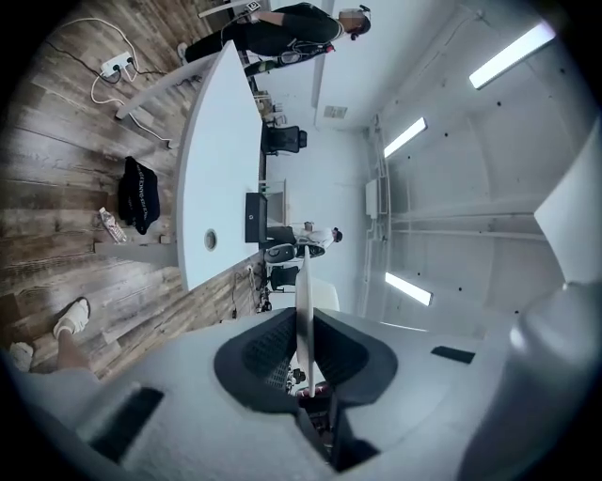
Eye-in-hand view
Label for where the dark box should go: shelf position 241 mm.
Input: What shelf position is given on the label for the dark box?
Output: The label gives a shelf position of 241 mm.
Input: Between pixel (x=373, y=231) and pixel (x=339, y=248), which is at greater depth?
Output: Pixel (x=339, y=248).
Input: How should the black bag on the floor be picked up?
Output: Grip the fabric and lift gently
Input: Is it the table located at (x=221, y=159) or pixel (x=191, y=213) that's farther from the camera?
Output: The table located at (x=221, y=159).
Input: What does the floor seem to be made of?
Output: The floor seems to be made of wood or wood-look planks.
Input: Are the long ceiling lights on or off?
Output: On
